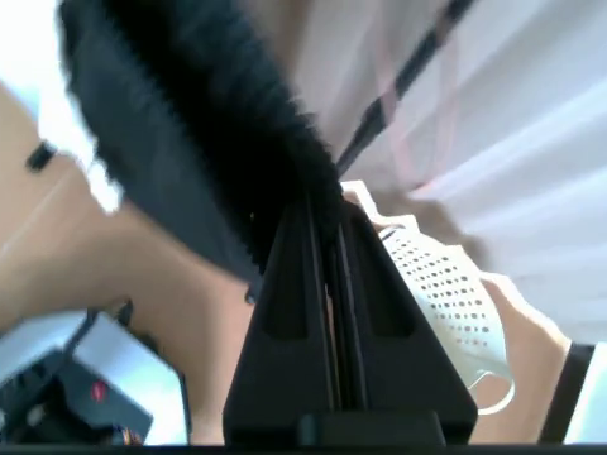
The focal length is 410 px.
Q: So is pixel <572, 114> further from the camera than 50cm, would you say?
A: yes
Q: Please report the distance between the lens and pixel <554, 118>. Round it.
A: roughly 69cm
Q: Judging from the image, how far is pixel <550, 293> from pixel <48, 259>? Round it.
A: roughly 149cm
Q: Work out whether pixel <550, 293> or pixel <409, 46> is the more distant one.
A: pixel <550, 293>
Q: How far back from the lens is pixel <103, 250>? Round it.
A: roughly 118cm
